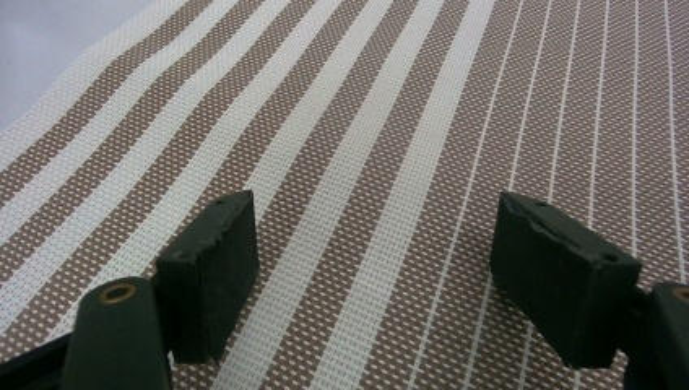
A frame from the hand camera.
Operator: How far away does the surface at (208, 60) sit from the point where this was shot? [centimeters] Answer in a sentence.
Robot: The distance from the camera to the surface at (208, 60) is 14.7 centimeters.
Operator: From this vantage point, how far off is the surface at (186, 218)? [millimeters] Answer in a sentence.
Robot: The distance between the lens and the surface at (186, 218) is 110 millimeters.
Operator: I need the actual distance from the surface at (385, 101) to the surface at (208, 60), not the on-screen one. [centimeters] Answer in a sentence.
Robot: A straight line from the surface at (385, 101) to the surface at (208, 60) would be 7.6 centimeters long.
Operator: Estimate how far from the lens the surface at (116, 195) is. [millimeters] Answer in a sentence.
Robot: The surface at (116, 195) sits 114 millimeters from the camera.
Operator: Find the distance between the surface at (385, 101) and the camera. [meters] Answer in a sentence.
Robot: Seen from the camera, the surface at (385, 101) lies at a depth of 0.136 meters.
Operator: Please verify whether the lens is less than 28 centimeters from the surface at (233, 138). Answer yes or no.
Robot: Yes
